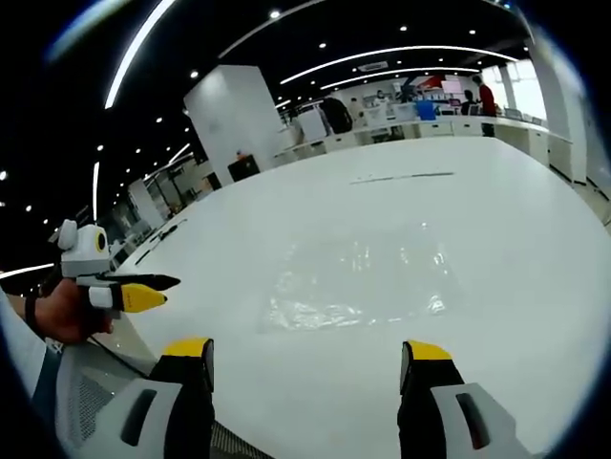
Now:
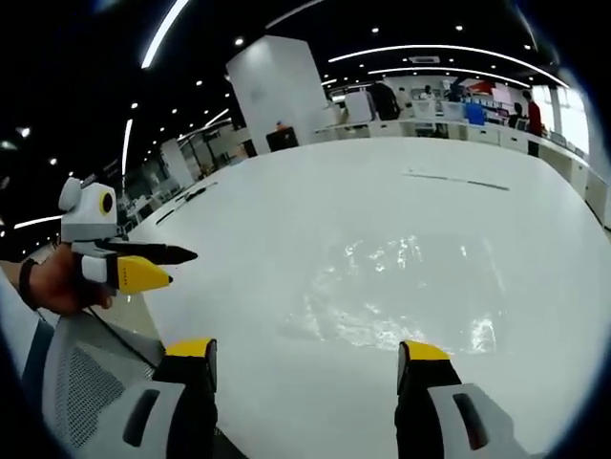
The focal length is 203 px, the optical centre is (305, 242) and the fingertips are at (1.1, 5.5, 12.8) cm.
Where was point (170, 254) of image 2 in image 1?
[158, 282]
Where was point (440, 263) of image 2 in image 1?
[393, 253]
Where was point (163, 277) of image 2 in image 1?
[160, 298]
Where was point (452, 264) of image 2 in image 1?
[405, 252]
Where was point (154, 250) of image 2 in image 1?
[144, 279]
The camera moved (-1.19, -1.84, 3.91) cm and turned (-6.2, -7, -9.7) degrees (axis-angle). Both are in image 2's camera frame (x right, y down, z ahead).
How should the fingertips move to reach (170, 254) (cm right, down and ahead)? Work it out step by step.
Match in image 1: (158, 282)
Lens distortion: too large to triangulate
Estimated depth ~ 22.3 cm
Right of the camera ~ -17.7 cm
Down from the camera ~ 1.7 cm
Offset = (right, down, depth) - fingertips = (-17.7, 1.7, 22.3) - (1.1, 5.5, 12.8) = (-18.8, -3.8, 9.5) cm
Is that point where the fingertips would close? no
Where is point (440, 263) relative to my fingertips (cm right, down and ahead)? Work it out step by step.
Match in image 1: (393, 253)
Lens distortion: too large to triangulate
Estimated depth ~ 20.6 cm
Right of the camera ~ 16.3 cm
Down from the camera ~ 2.6 cm
Offset = (right, down, depth) - fingertips = (16.3, 2.6, 20.6) - (1.1, 5.5, 12.8) = (15.2, -2.9, 7.8) cm
Is that point where the fingertips would close? no
